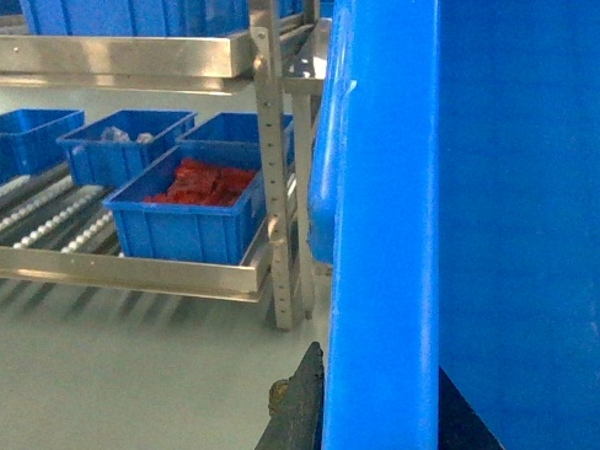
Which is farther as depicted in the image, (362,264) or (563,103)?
(563,103)

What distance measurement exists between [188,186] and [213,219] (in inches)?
14.65

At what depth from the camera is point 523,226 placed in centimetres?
23.2

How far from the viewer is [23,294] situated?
5.821 ft

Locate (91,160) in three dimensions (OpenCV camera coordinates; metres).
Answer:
(-0.743, -0.230, 1.819)

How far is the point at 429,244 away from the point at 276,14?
1.112 metres

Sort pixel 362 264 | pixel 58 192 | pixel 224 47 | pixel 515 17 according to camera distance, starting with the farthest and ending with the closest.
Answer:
1. pixel 58 192
2. pixel 224 47
3. pixel 515 17
4. pixel 362 264

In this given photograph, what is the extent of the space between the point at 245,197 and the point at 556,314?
1.128m

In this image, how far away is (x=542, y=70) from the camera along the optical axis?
0.256 m

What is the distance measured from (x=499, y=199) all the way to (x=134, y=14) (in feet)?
3.024

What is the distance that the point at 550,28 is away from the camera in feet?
0.872

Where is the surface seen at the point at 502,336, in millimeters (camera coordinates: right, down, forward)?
(90, 49, 216)

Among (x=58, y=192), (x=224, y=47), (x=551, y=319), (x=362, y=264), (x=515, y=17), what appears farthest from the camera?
(x=58, y=192)

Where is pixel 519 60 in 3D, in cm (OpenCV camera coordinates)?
(11.5, -8.6, 26.0)

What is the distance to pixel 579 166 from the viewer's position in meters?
0.238

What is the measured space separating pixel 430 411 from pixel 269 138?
1158mm

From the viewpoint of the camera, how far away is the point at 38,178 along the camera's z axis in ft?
6.153

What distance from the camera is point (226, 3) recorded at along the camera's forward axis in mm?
1175

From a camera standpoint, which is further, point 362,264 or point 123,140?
point 123,140

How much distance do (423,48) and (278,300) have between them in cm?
140.1

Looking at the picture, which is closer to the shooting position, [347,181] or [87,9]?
[347,181]

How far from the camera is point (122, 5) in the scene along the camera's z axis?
965mm

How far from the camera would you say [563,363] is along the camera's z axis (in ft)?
0.682
